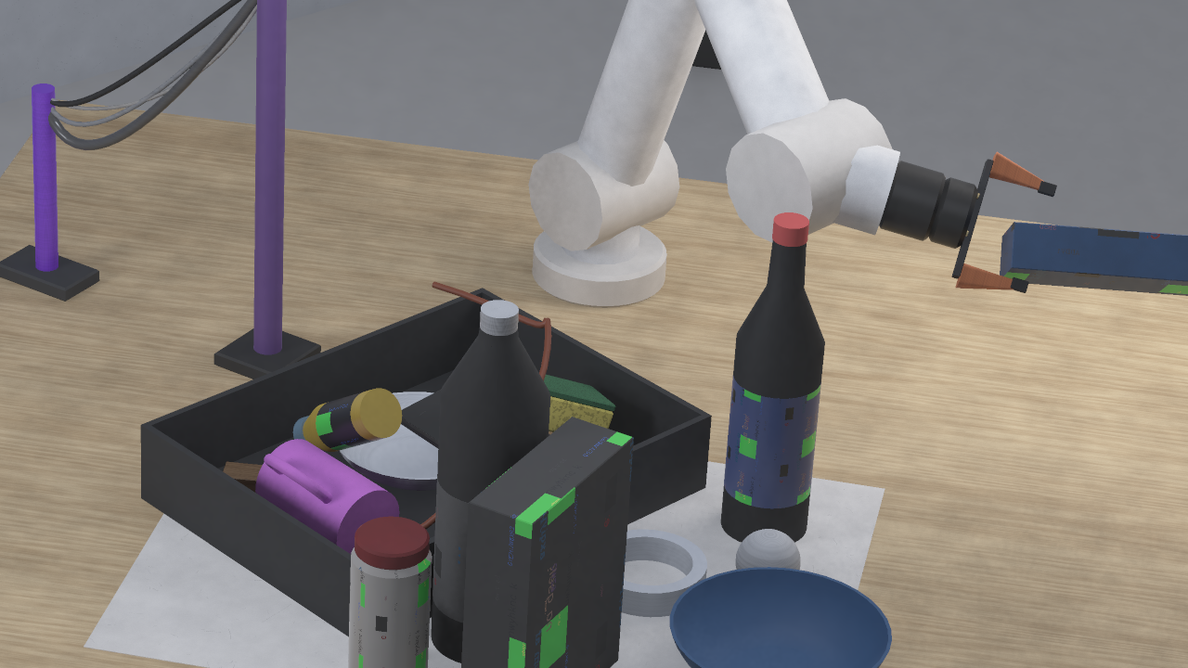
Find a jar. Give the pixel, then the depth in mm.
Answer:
(390,595), 2825 mm

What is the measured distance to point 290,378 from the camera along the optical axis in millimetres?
3217

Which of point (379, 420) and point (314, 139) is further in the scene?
point (314, 139)

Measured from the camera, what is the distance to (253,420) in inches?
126.12

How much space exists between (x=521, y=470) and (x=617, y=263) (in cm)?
72.1

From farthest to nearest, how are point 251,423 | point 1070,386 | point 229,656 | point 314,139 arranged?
point 314,139
point 1070,386
point 251,423
point 229,656

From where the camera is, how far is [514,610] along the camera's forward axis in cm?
278.9

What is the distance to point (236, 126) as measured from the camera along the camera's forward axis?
3.803 m

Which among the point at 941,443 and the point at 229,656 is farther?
the point at 941,443

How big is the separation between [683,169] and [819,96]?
239.9 centimetres

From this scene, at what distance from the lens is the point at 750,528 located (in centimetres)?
312.9

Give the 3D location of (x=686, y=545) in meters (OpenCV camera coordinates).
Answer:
(0.079, 0.181, 3.087)

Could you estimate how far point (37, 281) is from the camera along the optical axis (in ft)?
11.348

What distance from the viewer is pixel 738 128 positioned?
567.6cm

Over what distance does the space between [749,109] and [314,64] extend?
107.22 inches

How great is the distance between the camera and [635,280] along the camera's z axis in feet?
11.455

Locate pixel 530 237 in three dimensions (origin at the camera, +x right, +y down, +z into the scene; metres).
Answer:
(-0.064, -0.097, 3.621)

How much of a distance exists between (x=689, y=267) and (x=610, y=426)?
1.141ft
